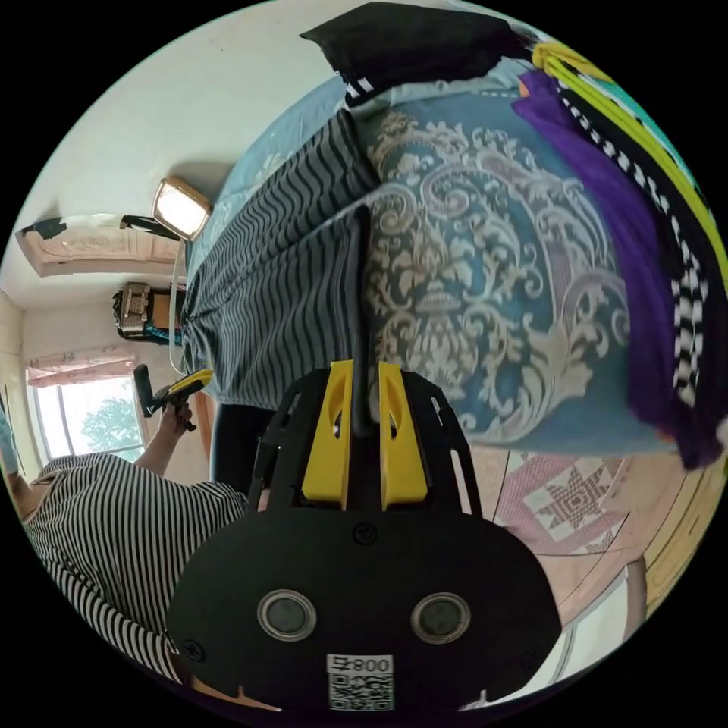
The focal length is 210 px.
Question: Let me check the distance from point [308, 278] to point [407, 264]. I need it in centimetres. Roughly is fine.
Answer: 13 centimetres

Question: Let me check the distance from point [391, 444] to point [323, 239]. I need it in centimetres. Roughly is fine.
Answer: 26 centimetres

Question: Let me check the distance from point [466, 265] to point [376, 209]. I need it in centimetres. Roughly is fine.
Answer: 13 centimetres

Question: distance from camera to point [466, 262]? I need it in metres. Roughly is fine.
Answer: 0.16 metres

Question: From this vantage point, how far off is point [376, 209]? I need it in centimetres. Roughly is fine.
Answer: 21 centimetres

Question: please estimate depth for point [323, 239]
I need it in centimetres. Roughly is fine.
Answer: 24 centimetres

